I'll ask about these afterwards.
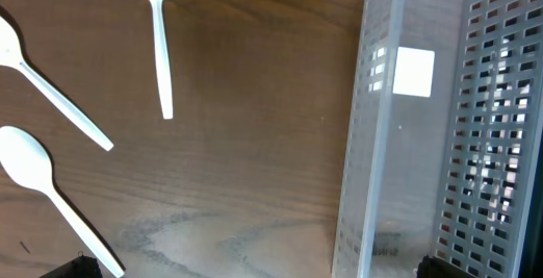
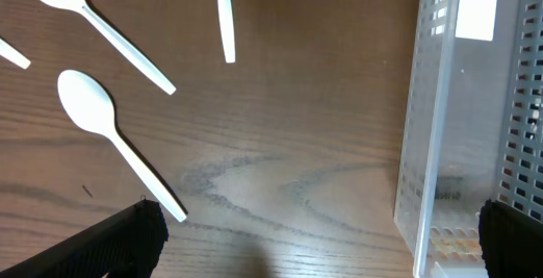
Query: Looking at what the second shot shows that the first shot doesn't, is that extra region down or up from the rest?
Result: Down
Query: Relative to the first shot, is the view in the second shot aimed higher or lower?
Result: Lower
